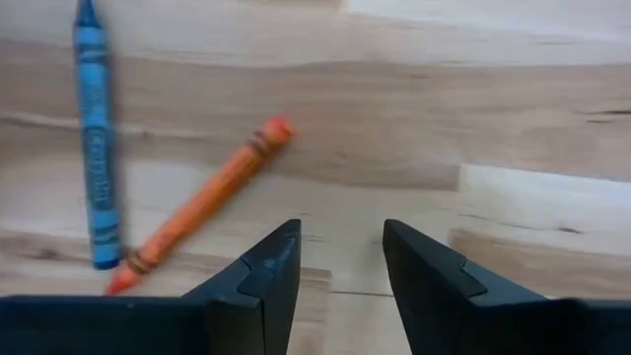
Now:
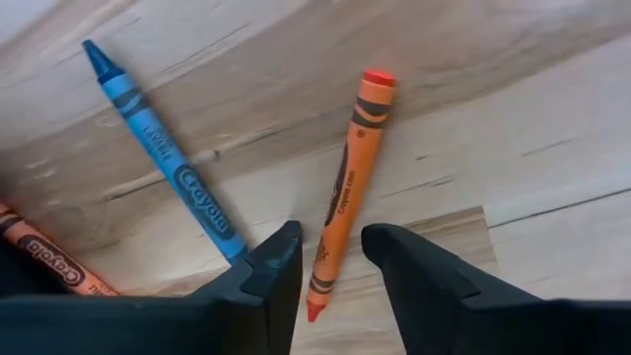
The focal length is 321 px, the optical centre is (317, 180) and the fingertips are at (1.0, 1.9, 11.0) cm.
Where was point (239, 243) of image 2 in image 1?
[113, 216]
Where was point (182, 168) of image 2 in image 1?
[97, 127]
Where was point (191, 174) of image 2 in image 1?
[101, 136]
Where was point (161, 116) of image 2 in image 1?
[111, 79]
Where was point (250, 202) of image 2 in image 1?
[144, 186]
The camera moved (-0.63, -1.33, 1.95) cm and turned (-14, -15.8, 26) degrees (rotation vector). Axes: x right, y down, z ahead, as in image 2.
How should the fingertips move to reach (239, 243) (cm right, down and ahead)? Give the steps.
Same point in image 1: (113, 216)
Lens distortion: small
Corrected for the turn = (113, 216) rotated by (14, 15.8, -26) degrees = (236, 196)
Shift in y = 196 - 243 = -47 px
Pixels from centre = 196 - 180 = 16 px
Depth = (focal length · move down - pixels from centre · move ahead) / shift = (321 · (-1.33) - 16 · 1.95) / (-47) = (-426.93 - 31.2) / (-47) = -458.13 / (-47) = 9.7 cm
Right of the camera = (x - centre x) · depth / focal length = (239 - 317) · 9.7 / 321 = -2.4 cm
Down from the camera = (y - centre y) · depth / focal length = (243 - 180) · 9.7 / 321 = 1.9 cm
Offset = (right, down, depth) - fingertips = (-2.4, 1.9, 9.7) - (1.0, 1.9, 11.0) = (-3.4, 0.0, -1.3) cm
Between the fingers? maybe
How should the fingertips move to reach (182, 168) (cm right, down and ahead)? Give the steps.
Same point in image 1: (97, 127)
Lens distortion: small
Corrected for the turn = (97, 127) rotated by (14, 15.8, -26) degrees = (185, 133)
Shift in y = 133 - 168 = -35 px
Pixels from centre = 133 - 180 = -47 px
Depth = (focal length · move down - pixels from centre · move ahead) / shift = (321 · (-1.33) - (-47) · 1.95) / (-35) = (-426.93 - (-91.65)) / (-35) = -335.28 / (-35) = 9.6 cm
Right of the camera = (x - centre x) · depth / focal length = (182 - 317) · 9.6 / 321 = -4.0 cm
Down from the camera = (y - centre y) · depth / focal length = (168 - 180) · 9.6 / 321 = -0.4 cm
Offset = (right, down, depth) - fingertips = (-4.0, -0.4, 9.6) - (1.0, 1.9, 11.0) = (-5.0, -2.3, -1.4) cm
Between the fingers? no
